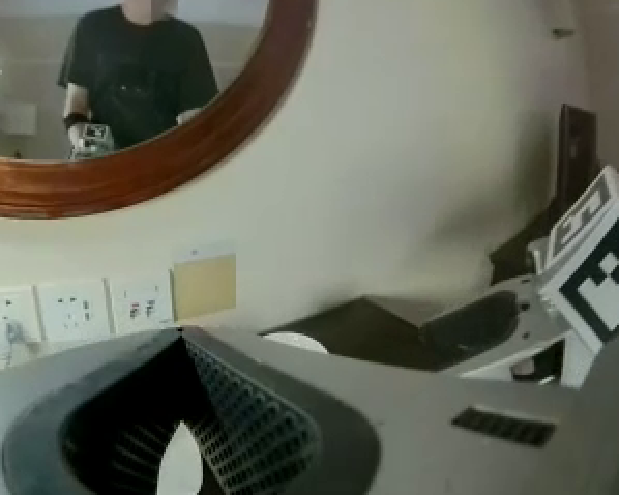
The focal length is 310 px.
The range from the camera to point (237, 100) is 39 centimeters.
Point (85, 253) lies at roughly 34 centimeters from the camera.
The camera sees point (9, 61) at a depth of 19 centimeters.
